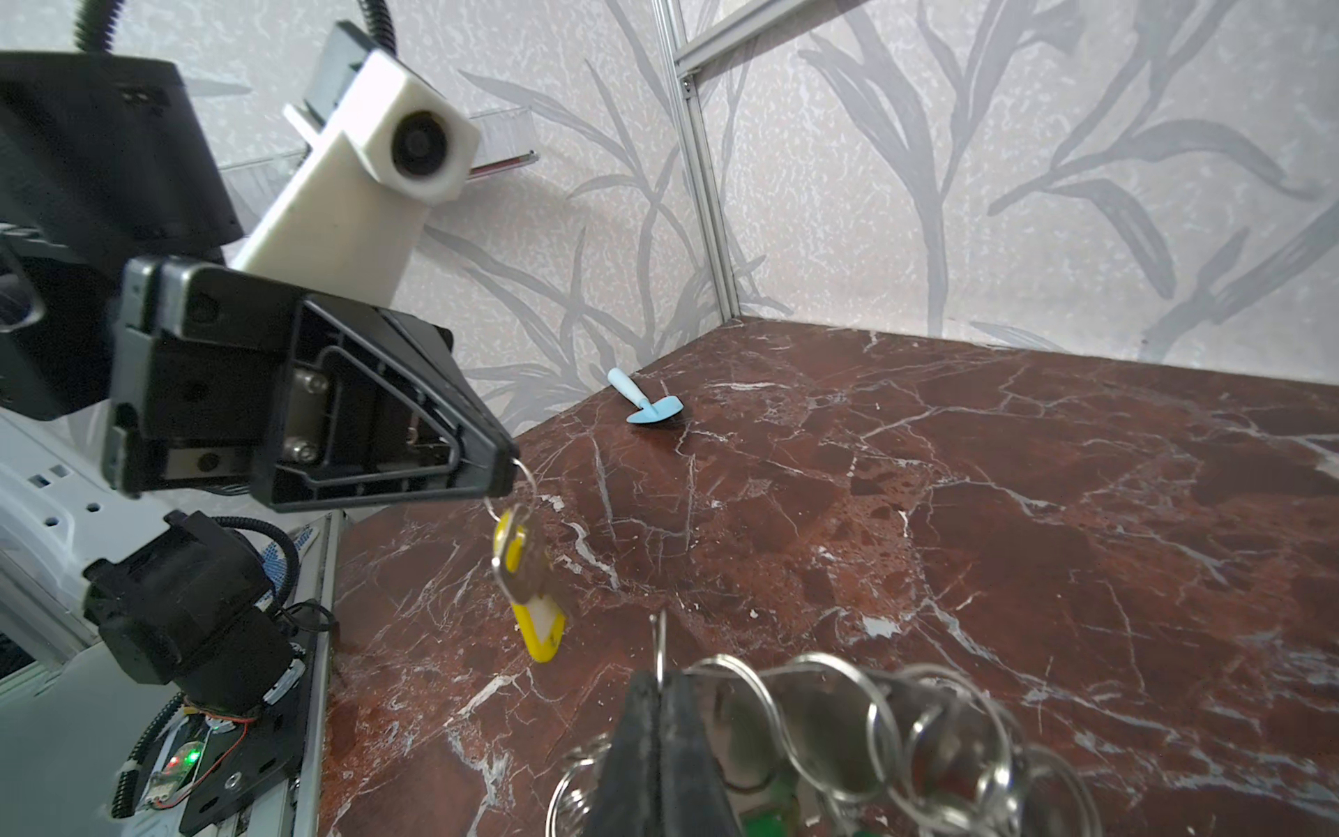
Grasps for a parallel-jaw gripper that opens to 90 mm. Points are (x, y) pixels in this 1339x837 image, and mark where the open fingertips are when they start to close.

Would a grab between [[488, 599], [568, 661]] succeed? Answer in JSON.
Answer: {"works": true}

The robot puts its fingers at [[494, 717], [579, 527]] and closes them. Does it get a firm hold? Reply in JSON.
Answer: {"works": true}

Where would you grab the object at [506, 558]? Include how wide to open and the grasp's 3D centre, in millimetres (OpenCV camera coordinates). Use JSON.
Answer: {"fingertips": [[479, 704], [592, 533]], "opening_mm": 61, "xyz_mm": [-33, 53, 146]}

